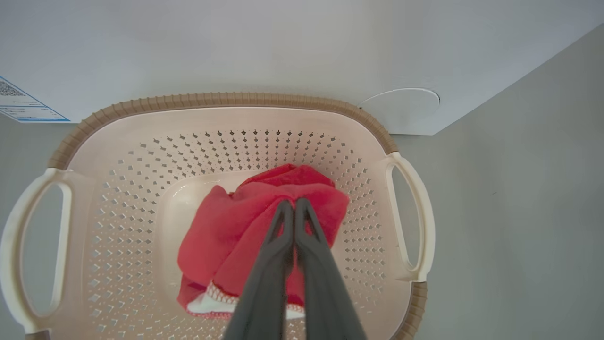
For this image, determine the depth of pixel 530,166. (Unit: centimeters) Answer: about 39 cm
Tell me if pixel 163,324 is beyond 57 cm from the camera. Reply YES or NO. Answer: NO
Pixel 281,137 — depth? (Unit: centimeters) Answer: about 24 cm
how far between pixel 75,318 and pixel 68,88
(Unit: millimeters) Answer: about 186 mm
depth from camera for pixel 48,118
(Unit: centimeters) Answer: about 23 cm
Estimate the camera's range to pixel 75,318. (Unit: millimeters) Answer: about 166 mm
